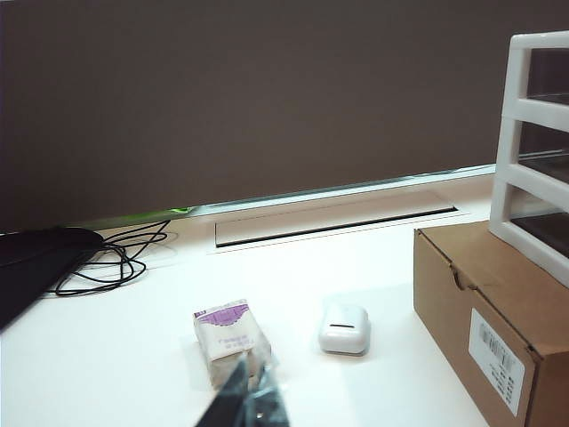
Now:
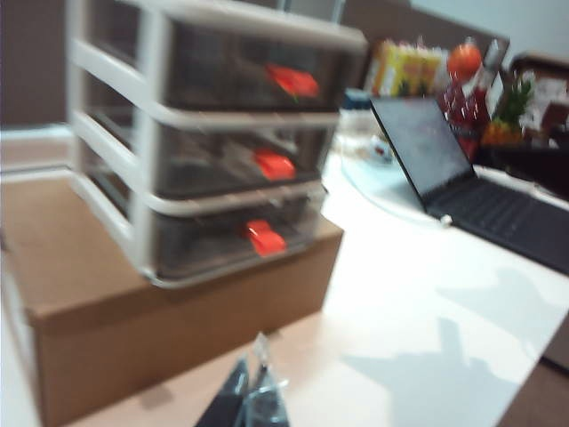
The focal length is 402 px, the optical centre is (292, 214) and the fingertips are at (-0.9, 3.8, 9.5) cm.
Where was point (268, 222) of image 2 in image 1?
out of view
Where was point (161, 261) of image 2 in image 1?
out of view
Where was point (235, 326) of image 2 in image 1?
out of view
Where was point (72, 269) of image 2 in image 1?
[545, 312]
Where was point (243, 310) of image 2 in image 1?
out of view
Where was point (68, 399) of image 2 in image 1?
out of view
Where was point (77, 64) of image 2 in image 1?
[514, 118]
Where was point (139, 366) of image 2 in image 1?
out of view
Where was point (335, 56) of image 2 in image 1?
out of view
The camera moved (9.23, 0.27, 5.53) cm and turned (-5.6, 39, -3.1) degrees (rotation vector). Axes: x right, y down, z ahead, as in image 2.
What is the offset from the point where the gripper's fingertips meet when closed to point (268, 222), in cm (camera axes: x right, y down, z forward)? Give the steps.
In image 1: out of view, so can't triangulate
Estimated depth: about 27.6 cm
Right of the camera = (x - centre x) * depth / focal length = (268 - 292) * 27.6 / 402 = -1.6 cm
Down from the camera = (y - centre y) * depth / focal length = (222 - 214) * 27.6 / 402 = 0.5 cm
Offset = (right, down, depth) - fingertips = (-1.6, 0.5, 27.6) - (-0.9, 3.8, 9.5) = (-0.7, -3.3, 18.1) cm
Between the fingers? no
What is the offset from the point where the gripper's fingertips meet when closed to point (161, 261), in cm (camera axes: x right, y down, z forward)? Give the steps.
In image 1: out of view, so can't triangulate
Estimated depth: about 24.1 cm
Right of the camera = (x - centre x) * depth / focal length = (161 - 292) * 24.1 / 402 = -7.9 cm
Down from the camera = (y - centre y) * depth / focal length = (261 - 214) * 24.1 / 402 = 2.8 cm
Offset = (right, down, depth) - fingertips = (-7.9, 2.8, 24.1) - (-0.9, 3.8, 9.5) = (-7.0, -1.0, 14.6) cm
Between the fingers? no
